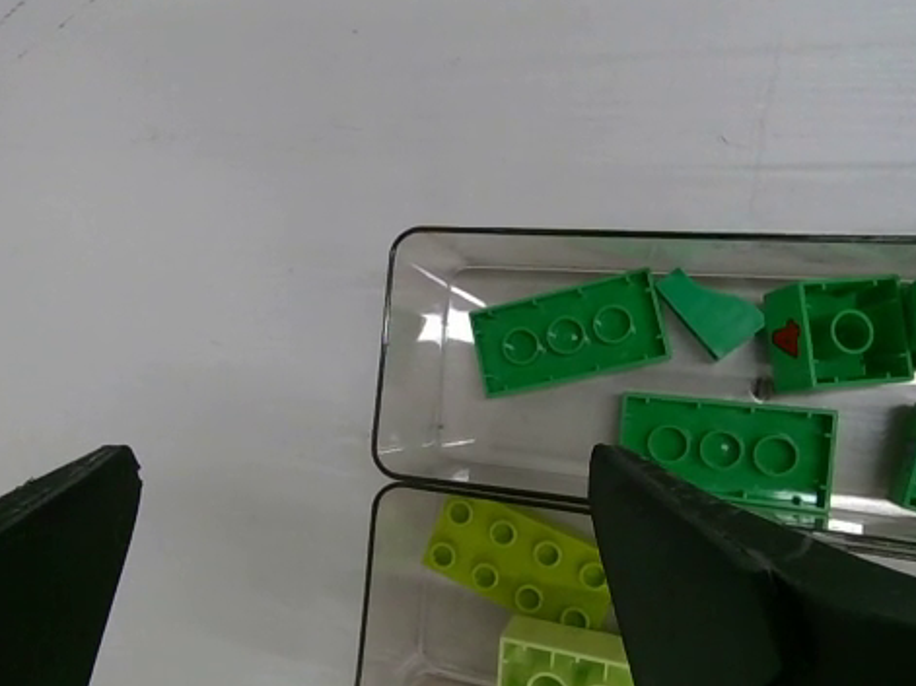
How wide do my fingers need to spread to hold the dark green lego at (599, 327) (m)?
About 0.03 m across.
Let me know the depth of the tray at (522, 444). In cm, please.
Looks like 27 cm.
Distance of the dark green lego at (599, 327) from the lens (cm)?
26 cm from the camera.
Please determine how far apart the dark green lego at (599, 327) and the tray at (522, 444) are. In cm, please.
It comes to 5 cm.
